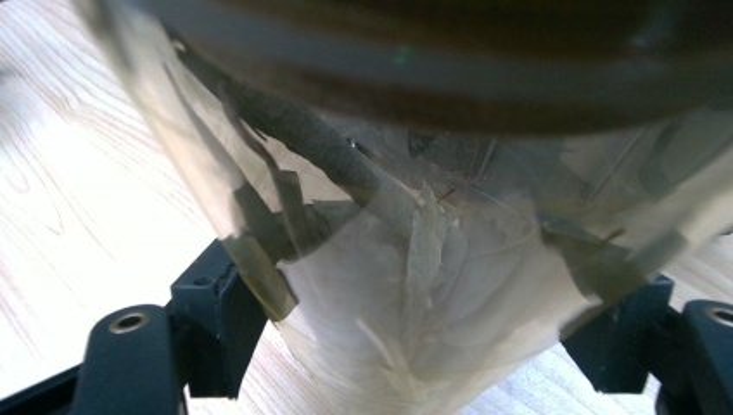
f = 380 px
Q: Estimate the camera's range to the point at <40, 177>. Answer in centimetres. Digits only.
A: 24.9
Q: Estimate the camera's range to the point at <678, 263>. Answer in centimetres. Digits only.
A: 21.8
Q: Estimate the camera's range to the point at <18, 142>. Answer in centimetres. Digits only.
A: 26.7
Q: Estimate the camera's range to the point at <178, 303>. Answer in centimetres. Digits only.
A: 7.0
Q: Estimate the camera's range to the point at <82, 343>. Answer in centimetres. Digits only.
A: 18.6
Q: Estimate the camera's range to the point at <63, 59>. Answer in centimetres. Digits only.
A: 32.7
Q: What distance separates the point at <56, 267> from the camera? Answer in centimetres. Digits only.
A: 21.1
